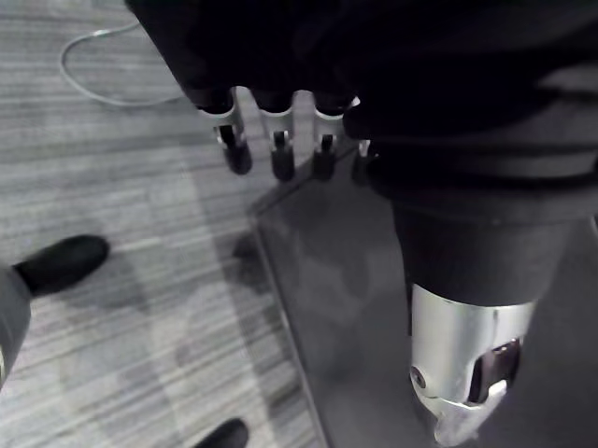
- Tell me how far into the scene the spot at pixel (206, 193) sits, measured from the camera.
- 59.6 cm.
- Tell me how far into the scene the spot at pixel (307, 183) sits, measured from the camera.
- 25.0 cm.
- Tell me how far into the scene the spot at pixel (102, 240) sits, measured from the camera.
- 49.8 cm.
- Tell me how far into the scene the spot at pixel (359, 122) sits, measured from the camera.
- 6.4 cm.
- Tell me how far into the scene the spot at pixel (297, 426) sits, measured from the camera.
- 61.1 cm.
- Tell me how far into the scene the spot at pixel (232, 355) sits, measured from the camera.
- 57.0 cm.
